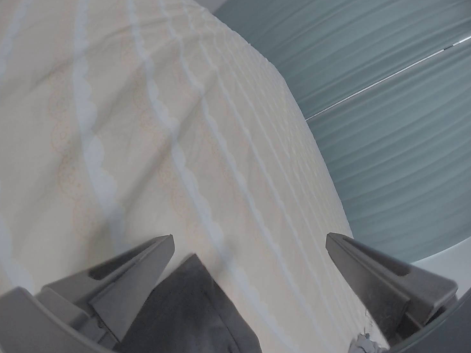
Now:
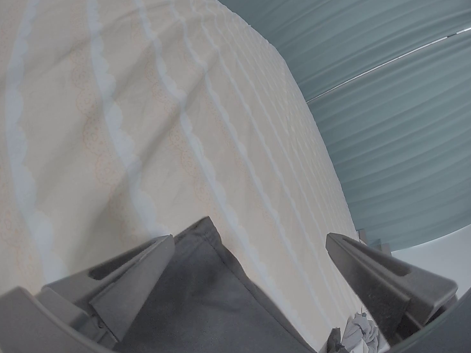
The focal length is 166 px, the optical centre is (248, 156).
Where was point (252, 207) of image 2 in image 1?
[252, 244]
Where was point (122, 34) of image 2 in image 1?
[110, 54]
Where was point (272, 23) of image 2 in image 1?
[271, 41]
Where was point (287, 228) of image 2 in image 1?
[288, 262]
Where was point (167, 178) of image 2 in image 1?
[156, 223]
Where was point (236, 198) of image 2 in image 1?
[234, 238]
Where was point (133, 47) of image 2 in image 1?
[122, 68]
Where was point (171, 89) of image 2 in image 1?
[162, 116]
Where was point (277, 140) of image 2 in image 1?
[278, 166]
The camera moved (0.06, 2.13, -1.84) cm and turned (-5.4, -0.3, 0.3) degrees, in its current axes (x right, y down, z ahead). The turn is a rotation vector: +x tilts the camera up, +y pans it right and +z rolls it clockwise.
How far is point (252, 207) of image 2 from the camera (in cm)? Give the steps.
Same point in image 1: (252, 244)
Lens distortion: too large to triangulate
Depth ≈ 21.0 cm
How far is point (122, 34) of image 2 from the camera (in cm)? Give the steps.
Same point in image 1: (110, 54)
Lens distortion: too large to triangulate
Depth ≈ 12.5 cm
